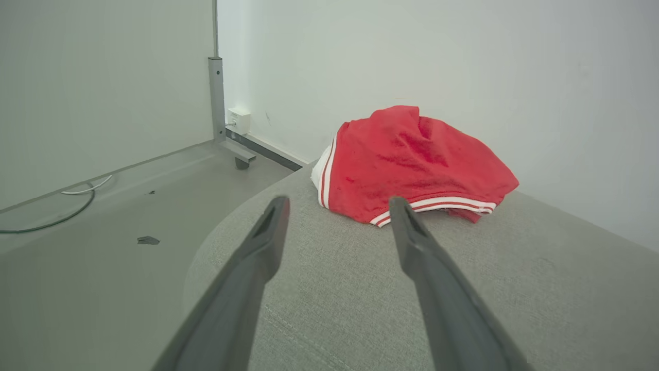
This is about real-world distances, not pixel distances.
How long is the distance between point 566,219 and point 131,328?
2.673 feet

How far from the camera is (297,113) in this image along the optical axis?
2.985 feet

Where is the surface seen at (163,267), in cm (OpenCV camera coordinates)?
(-39.9, 17.4, 58.8)

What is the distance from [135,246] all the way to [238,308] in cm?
74.2

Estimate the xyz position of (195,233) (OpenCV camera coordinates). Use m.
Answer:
(-0.375, 0.107, 0.693)

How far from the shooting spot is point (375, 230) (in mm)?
319

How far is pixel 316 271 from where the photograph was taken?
27.1cm

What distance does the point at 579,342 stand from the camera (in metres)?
0.231

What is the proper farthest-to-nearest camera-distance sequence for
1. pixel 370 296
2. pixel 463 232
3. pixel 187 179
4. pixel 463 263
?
pixel 187 179 > pixel 463 232 > pixel 463 263 > pixel 370 296

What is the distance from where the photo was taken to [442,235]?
0.322 metres

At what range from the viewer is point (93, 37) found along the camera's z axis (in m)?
0.553

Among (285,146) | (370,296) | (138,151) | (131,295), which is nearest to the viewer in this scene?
(370,296)

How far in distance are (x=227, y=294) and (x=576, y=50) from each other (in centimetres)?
77.6

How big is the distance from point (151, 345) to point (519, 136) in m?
0.927

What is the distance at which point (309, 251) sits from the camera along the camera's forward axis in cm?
28.8

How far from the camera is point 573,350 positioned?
0.739 ft

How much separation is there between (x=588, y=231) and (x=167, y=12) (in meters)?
1.058

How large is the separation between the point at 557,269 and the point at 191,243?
74.7cm

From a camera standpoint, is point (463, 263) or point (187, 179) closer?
point (463, 263)

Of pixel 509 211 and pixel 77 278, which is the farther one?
pixel 77 278

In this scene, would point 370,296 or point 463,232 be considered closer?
point 370,296

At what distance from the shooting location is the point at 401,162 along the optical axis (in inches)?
12.33

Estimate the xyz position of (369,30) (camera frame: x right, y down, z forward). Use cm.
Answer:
(11.0, -45.7, 68.0)
